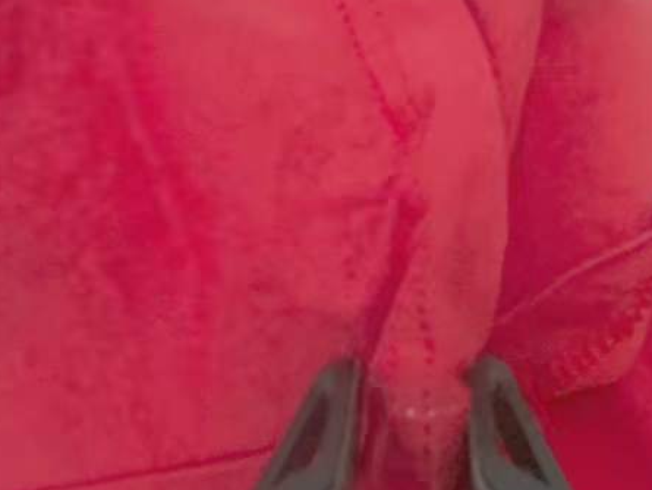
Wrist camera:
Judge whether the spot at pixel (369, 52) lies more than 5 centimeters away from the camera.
yes

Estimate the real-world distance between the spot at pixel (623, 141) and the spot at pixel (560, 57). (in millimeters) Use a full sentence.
The spot at pixel (623, 141) and the spot at pixel (560, 57) sit about 17 millimeters from each other.

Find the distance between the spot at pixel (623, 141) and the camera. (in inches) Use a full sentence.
In camera coordinates, the spot at pixel (623, 141) has a depth of 4.5 inches.

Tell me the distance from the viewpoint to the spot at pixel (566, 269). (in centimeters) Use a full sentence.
The distance from the camera to the spot at pixel (566, 269) is 11.0 centimeters.

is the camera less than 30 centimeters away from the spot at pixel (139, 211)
yes

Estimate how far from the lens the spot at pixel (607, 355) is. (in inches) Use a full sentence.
Relative to the camera, the spot at pixel (607, 355) sits at a depth of 4.3 inches.

